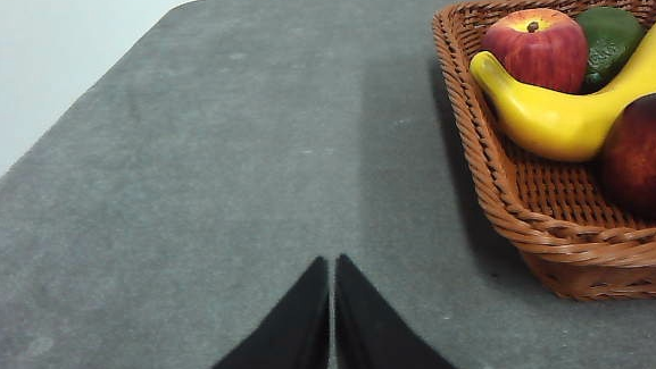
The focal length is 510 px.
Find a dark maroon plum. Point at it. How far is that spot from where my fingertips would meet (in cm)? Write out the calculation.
Where the fingertips would meet: pixel (336, 270), depth ≈ 12.3 cm
Dark maroon plum: pixel (650, 153), depth ≈ 25.1 cm
Ahead = object depth − fingertip depth = 25.1 − 12.3 = 12.8 cm
Right of the fingertips ≈ 15.3 cm
Down from the fingertips ≈ -2.6 cm
Distance = √(ahead² + right² + down²) = √(12.8² + 15.3² + (-2.6)²) = 20.1 cm
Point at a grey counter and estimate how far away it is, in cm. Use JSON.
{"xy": [245, 158], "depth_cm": 37.4}
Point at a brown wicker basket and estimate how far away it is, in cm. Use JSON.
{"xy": [553, 243], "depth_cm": 20.2}
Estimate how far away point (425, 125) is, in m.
0.39
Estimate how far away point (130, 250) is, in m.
0.30
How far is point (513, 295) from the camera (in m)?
0.25
